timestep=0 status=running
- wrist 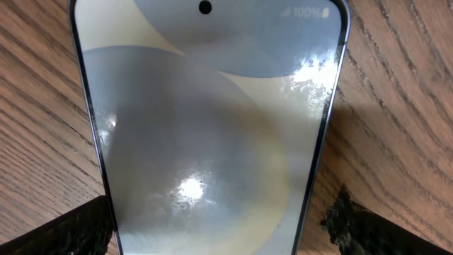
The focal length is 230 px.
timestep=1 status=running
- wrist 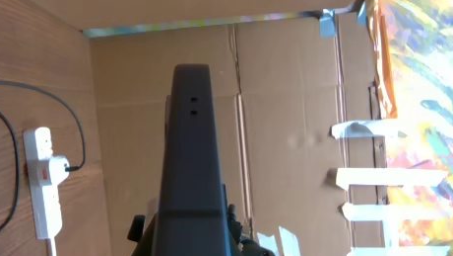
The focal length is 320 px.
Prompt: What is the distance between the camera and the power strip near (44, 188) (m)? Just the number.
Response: 0.557

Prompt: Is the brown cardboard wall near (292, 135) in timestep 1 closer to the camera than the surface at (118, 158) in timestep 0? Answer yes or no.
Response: No.

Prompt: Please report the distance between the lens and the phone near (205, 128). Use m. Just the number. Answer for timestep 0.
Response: 0.071

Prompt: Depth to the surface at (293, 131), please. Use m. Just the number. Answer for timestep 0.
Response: 0.071

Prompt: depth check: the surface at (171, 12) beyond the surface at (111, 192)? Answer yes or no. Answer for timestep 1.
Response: No.

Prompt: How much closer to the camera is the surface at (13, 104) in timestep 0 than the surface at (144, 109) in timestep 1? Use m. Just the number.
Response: 0.864

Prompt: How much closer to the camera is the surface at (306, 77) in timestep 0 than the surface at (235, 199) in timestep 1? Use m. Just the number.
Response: 0.916

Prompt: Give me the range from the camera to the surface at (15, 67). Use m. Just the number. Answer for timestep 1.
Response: 0.533

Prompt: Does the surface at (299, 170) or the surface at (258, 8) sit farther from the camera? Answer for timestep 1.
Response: surface at (299, 170)

